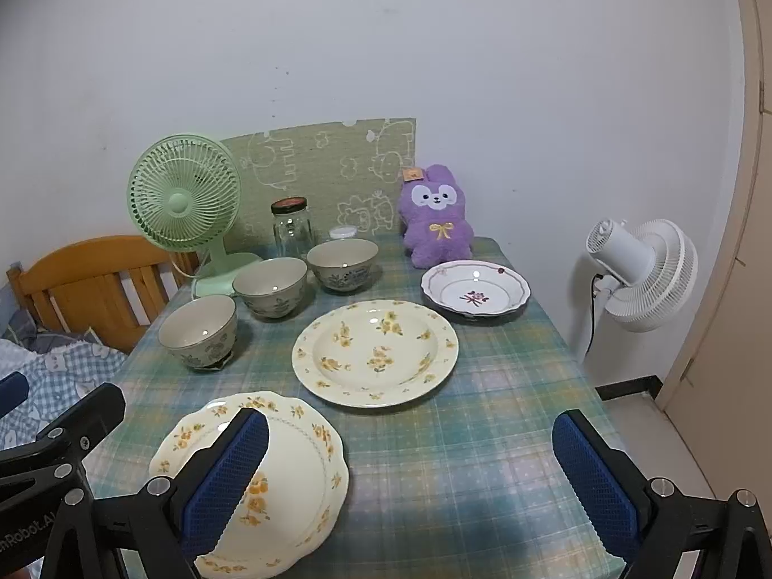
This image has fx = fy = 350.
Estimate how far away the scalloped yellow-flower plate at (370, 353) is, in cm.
43.0
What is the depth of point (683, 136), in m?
0.667
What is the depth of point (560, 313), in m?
0.971
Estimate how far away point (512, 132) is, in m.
0.678
